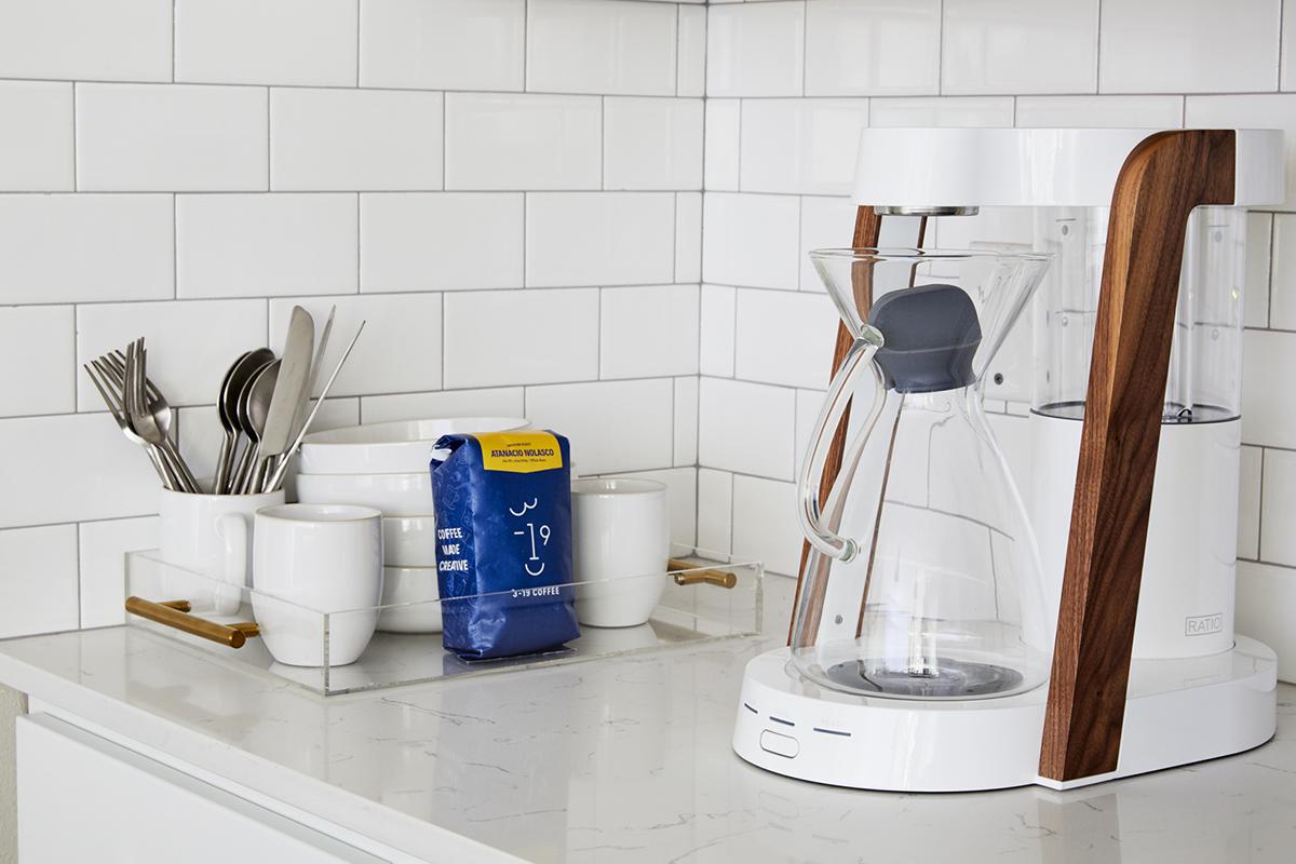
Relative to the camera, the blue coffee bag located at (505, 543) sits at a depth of 5.6 feet.
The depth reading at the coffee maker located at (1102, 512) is 4.7 feet.
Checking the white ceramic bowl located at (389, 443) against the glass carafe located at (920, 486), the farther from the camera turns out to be the white ceramic bowl.
